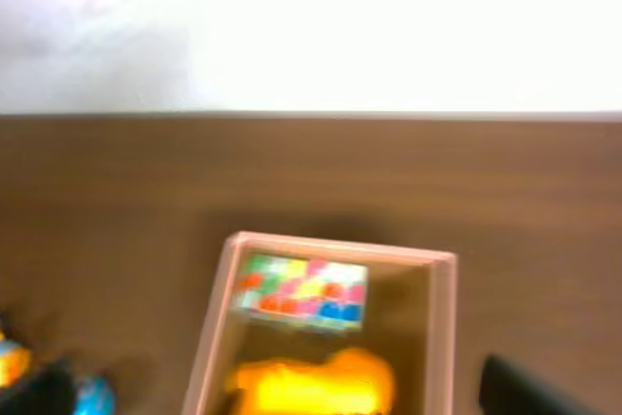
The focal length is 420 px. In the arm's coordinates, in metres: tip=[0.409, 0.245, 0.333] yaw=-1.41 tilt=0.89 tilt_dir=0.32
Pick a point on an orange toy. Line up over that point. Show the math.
Orange toy: pixel (336, 395)
Going straight down, the gripper lands at: (333, 413)
Offset right in the picture ≈ 0.003 m
Offset up in the picture ≈ 0.015 m
Picture right, in the arm's axes = (cos(yaw), sin(yaw)) = (cos(-1.41), sin(-1.41)) = (0.160, -0.987)
Picture up, in the arm's axes = (-sin(yaw), cos(yaw)) = (0.987, 0.160)
Move = offset right * picture right + offset up * picture up = 0.003 * (0.160, -0.987) + 0.015 * (0.987, 0.160) = (0.015, -0.001) m
Target = tip + move = (0.409, 0.245) + (0.015, -0.001) = (0.424, 0.244) m
Length of the move = sqrt(0.015^2 + (-0.001)^2) = 0.015 m
Lined up before the move (within 0.02 m)? 0.015 < 0.02, so yes
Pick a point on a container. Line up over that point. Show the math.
Container: pixel (406, 332)
Going straight down, the gripper lands at: (333, 413)
Offset right in the picture ≈ 0.074 m
Offset up in the picture ≈ 0.075 m
Picture right, in the arm's axes = (cos(yaw), sin(yaw)) = (cos(-1.41), sin(-1.41)) = (0.160, -0.987)
Picture up, in the arm's axes = (-sin(yaw), cos(yaw)) = (0.987, 0.160)
Move = offset right * picture right + offset up * picture up = 0.074 * (0.160, -0.987) + 0.075 * (0.987, 0.160) = (0.086, -0.061) m
Target = tip + move = (0.409, 0.245) + (0.086, -0.061) = (0.495, 0.184) m
Length of the move = sqrt(0.086^2 + (-0.061)^2) = 0.105 m
Lined up before the move (within 0.02 m)? 0.105 >= 0.02, so no
